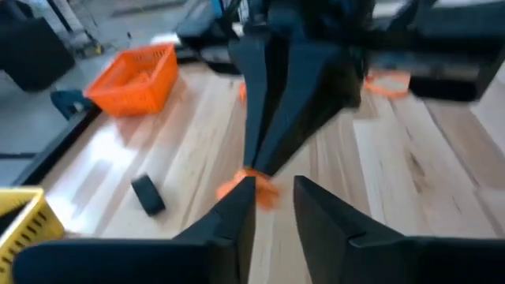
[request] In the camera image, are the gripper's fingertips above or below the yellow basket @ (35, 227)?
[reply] above
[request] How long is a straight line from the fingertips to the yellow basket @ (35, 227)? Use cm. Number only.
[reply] 26.0
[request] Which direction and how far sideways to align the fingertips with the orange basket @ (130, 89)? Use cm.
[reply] left 19.2
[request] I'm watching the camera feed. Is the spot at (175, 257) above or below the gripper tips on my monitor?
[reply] below
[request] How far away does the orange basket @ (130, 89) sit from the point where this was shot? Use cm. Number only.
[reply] 37.1
